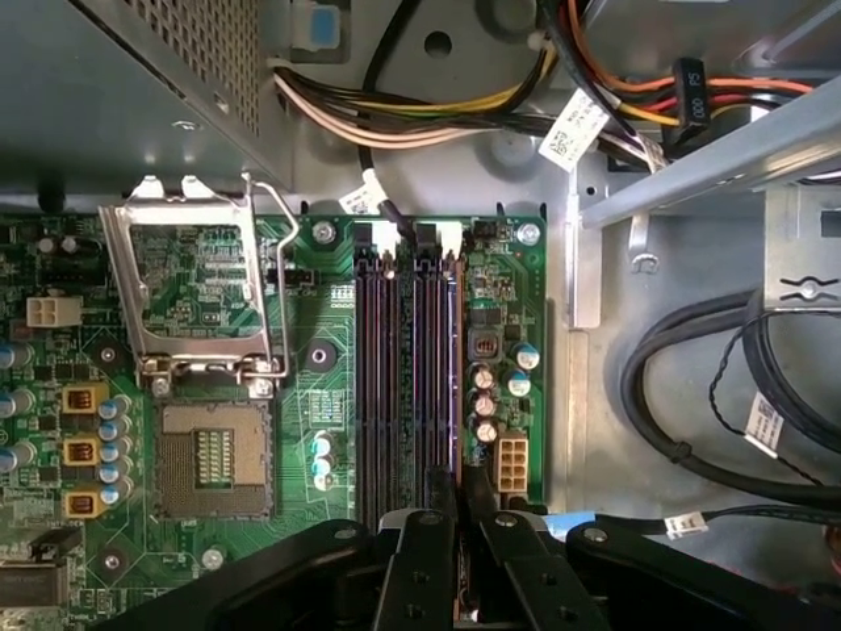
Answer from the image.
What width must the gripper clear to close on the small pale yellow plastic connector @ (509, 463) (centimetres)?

1.1 centimetres

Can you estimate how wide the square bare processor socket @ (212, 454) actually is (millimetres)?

41 millimetres

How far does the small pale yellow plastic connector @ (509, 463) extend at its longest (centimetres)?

2.0 centimetres

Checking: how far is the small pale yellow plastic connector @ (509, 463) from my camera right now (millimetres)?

177 millimetres

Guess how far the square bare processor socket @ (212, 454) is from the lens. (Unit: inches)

7.3 inches

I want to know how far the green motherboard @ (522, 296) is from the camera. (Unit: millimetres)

186 millimetres

